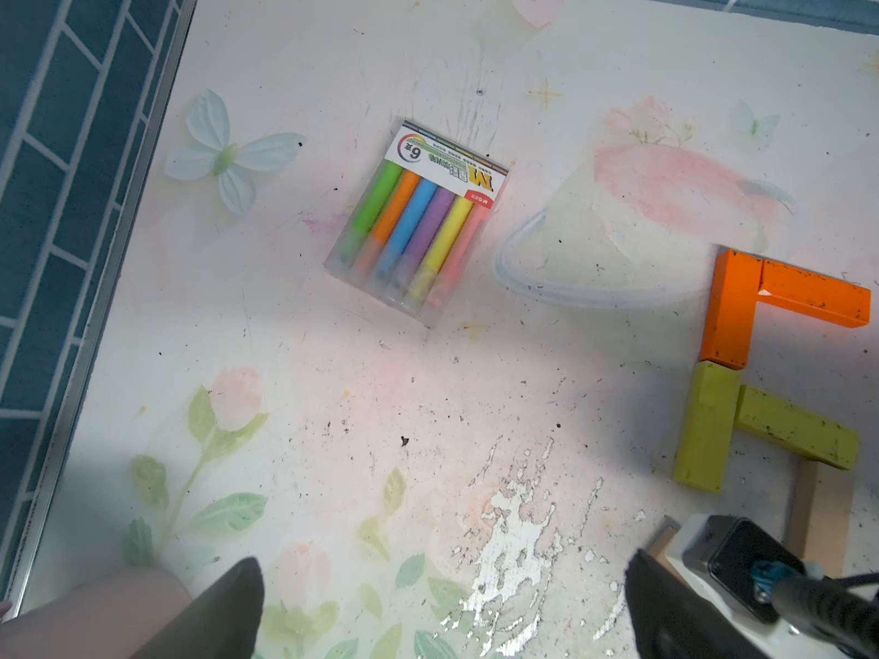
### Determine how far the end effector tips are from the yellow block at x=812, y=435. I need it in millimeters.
337

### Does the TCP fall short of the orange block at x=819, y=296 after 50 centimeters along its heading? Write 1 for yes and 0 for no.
0

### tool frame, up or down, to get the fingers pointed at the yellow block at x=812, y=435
down

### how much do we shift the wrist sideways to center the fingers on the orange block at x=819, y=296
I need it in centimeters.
30.7 right

